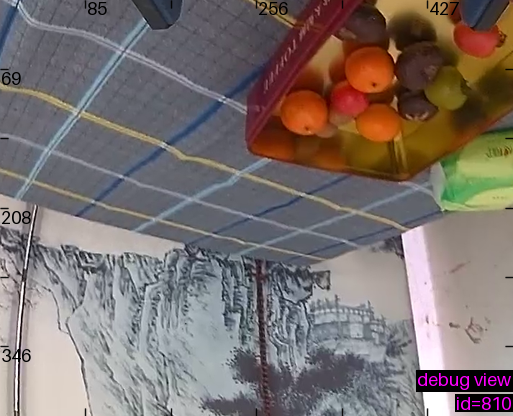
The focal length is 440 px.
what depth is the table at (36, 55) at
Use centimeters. 33.2 centimeters
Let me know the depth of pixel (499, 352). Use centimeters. 101.5 centimeters
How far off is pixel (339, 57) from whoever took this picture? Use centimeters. 33.1 centimeters
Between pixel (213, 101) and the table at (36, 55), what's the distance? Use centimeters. 16.8 centimeters
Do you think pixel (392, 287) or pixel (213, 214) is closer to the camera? pixel (213, 214)
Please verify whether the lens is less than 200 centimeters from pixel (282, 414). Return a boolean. true
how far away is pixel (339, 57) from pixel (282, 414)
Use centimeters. 79.0 centimeters
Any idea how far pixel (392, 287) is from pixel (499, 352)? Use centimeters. 35.4 centimeters
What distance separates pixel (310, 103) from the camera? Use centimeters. 36.0 centimeters
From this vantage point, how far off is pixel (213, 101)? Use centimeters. 39.3 centimeters
